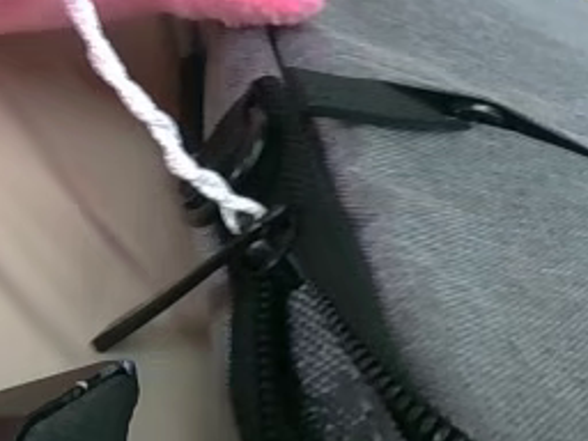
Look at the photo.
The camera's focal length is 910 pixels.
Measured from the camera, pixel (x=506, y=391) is 9.6 cm away.
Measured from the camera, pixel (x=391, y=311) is 10.1 cm away.
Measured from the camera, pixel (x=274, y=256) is 11.6 cm away.
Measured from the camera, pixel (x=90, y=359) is 12.0 cm away.
